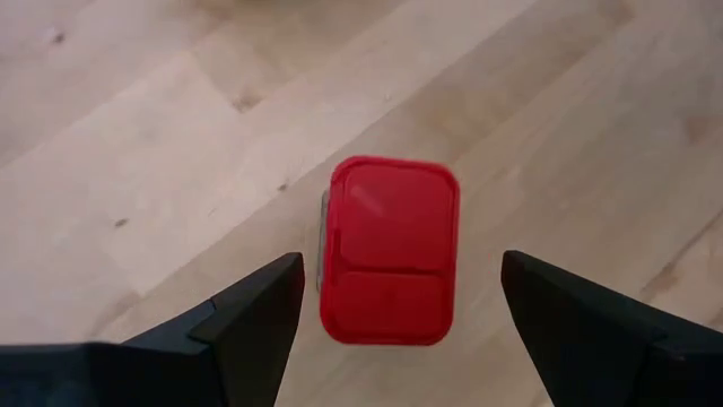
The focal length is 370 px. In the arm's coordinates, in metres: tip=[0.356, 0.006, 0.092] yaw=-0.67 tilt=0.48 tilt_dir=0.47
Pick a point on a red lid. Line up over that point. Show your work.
Red lid: at (389, 249)
Going straight down, the gripper lands at: (384, 266)
Error right in the picture ≈ 0.001 m
Error up in the picture ≈ 0.006 m
Picture right, in the arm's axes = (cos(yaw), sin(yaw)) = (cos(-0.67), sin(-0.67)) = (0.784, -0.621)
Picture up, in the arm's axes = (-sin(yaw), cos(yaw)) = (0.621, 0.784)
Move = error right × picture right + error up × picture up = 0.001 × (0.784, -0.621) + 0.006 × (0.621, 0.784) = (0.005, 0.004) m
Goal = tip + move = (0.356, 0.006) + (0.005, 0.004) = (0.361, 0.010) m
Length of the move = √(0.005² + 0.004²) = 0.006 m
Lined up before the move (within 0.02 m)? 0.006 < 0.02, so yes
